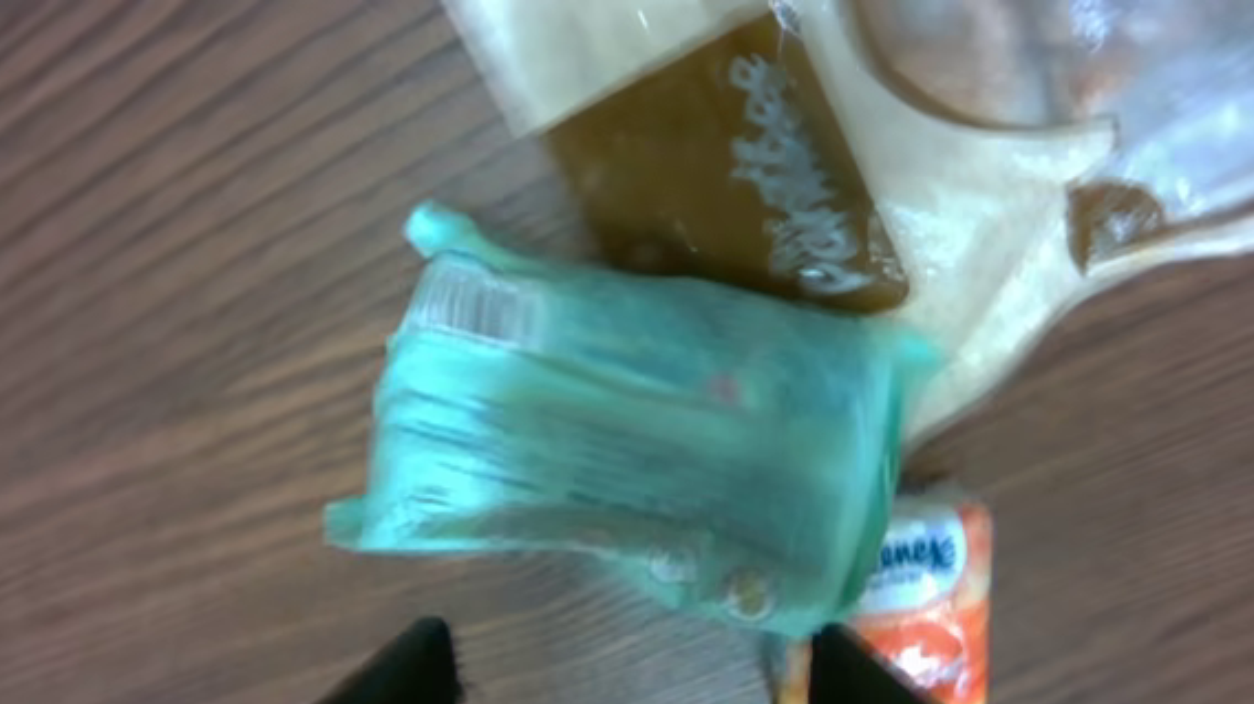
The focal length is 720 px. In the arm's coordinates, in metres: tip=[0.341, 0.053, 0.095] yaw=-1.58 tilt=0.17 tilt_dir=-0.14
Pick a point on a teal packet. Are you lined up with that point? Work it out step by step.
Teal packet: at (641, 420)
Spot straight below the gripper: (633, 474)
Offset right in the image ≈ 0.002 m
Offset up in the image ≈ 0.012 m
Image right, in the arm's axes = (cos(yaw), sin(yaw)) = (cos(-1.58), sin(-1.58)) = (-0.009, -1.000)
Image up, in the arm's axes = (-sin(yaw), cos(yaw)) = (1.000, -0.009)
Move = offset right × image right + offset up × image up = 0.002 × (-0.009, -1.000) + 0.012 × (1.000, -0.009) = (0.012, -0.002) m
Target = tip + move = (0.341, 0.053) + (0.012, -0.002) = (0.353, 0.051) m
Distance to move = √(0.012² + (-0.002)²) = 0.012 m
Lined up (within 0.02 m)? 0.012 < 0.02, so yes
